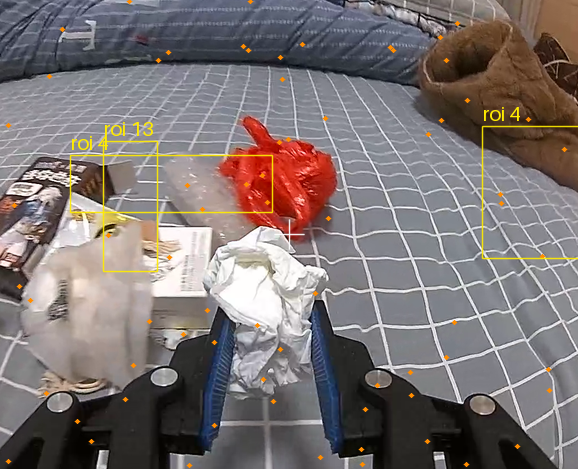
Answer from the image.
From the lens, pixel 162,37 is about 28.6 inches away.
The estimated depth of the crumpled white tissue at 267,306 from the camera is 4.2 inches.
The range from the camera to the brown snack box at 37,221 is 9.3 inches.
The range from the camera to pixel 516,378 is 8.5 inches.
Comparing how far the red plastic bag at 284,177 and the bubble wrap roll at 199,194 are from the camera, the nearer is the red plastic bag.
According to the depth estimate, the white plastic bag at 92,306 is 7.1 inches from the camera.
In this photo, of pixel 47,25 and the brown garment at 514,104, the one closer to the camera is the brown garment at 514,104.
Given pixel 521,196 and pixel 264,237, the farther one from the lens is pixel 521,196.
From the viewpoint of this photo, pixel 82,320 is 6.9 inches away.
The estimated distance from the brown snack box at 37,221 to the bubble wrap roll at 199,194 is 5.8 inches.
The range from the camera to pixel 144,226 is 10.1 inches.
